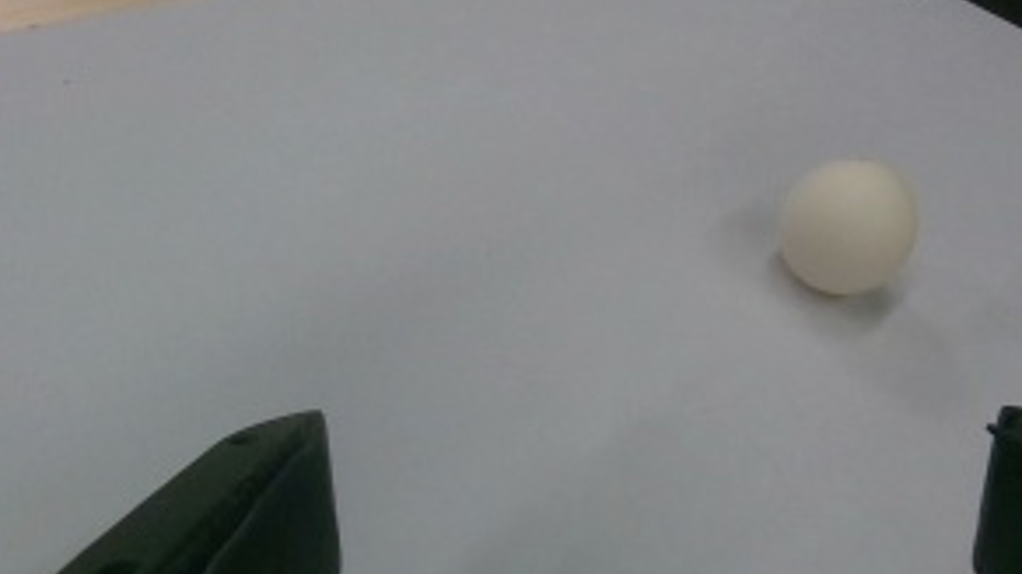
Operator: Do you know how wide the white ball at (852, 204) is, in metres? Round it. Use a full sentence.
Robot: The span of the white ball at (852, 204) from edge to edge is 0.04 m.
